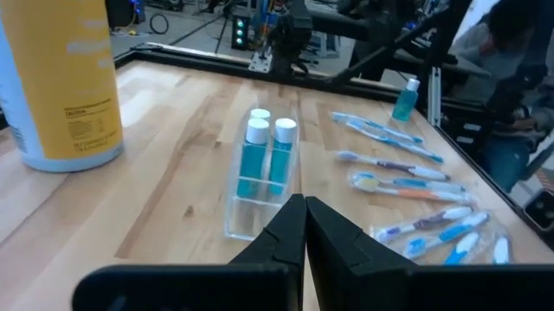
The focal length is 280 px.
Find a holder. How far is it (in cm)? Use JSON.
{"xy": [254, 203], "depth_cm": 33.8}
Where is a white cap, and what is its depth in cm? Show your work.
Pixel: (286, 124)
Endpoints: (285, 118), (285, 142)
Size in the image = 142 - 118 = 24 px
True size ≈ 2.7 cm
Depth = focal length · true size / size in the image = 280 · 2.7 / 24 = 31.5 cm
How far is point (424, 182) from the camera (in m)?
0.429
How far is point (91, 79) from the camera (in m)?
0.296
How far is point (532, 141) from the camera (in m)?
1.159
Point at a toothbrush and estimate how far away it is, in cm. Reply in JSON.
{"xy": [416, 171], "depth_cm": 45.5}
